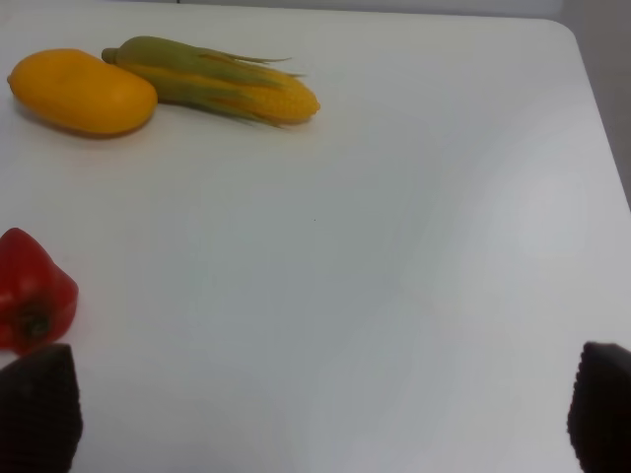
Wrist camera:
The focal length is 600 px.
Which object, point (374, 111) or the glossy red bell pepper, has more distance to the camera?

Point (374, 111).

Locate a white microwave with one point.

Not in frame.

